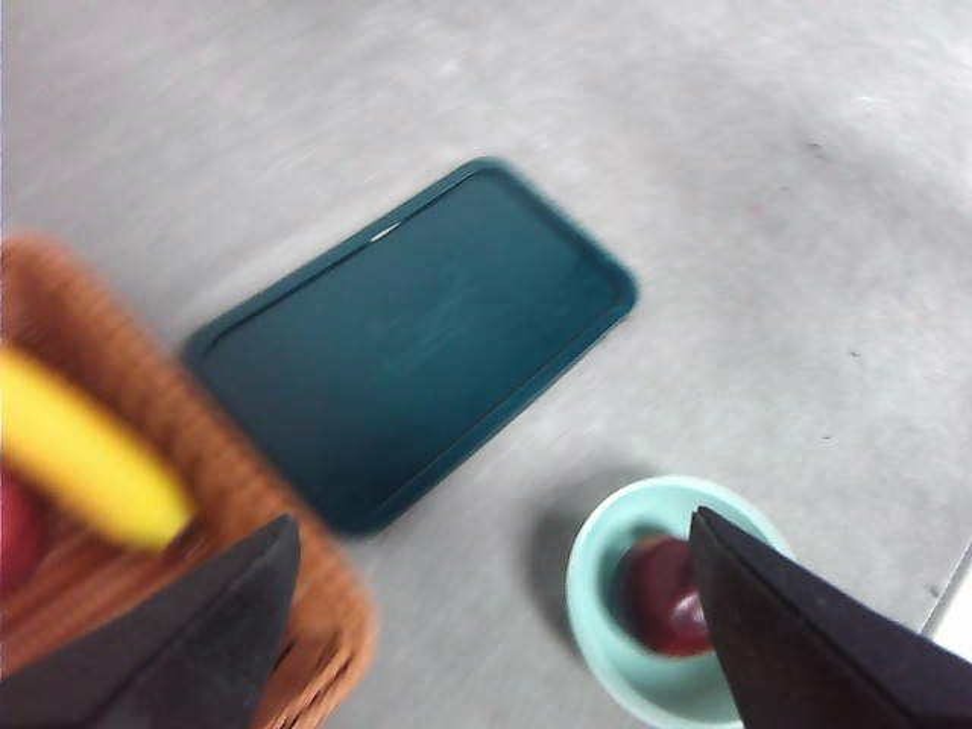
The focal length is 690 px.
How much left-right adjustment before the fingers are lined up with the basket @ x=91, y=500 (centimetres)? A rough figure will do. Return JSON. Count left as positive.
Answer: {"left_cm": 19}
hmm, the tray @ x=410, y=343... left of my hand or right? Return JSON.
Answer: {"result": "left"}
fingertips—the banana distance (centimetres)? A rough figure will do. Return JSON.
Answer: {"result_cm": 28}
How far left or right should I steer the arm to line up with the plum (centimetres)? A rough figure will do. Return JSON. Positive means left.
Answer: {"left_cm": -8}
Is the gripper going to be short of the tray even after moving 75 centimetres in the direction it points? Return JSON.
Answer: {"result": false}
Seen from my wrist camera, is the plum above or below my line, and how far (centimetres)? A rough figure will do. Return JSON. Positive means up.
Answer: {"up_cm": -16}
